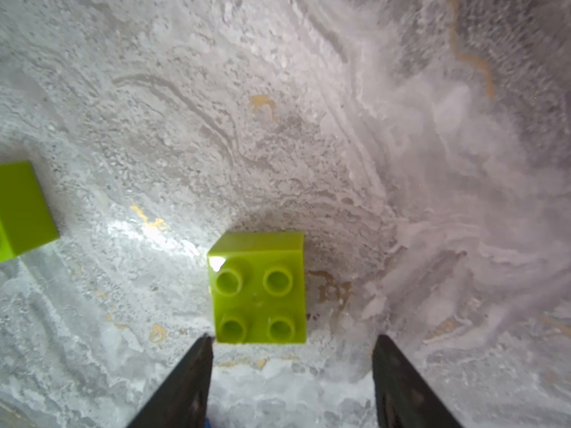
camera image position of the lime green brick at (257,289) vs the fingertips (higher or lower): Higher.
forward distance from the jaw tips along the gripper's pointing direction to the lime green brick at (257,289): 0.3 in.
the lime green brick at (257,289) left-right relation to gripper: Left.
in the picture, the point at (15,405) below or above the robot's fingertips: Below.
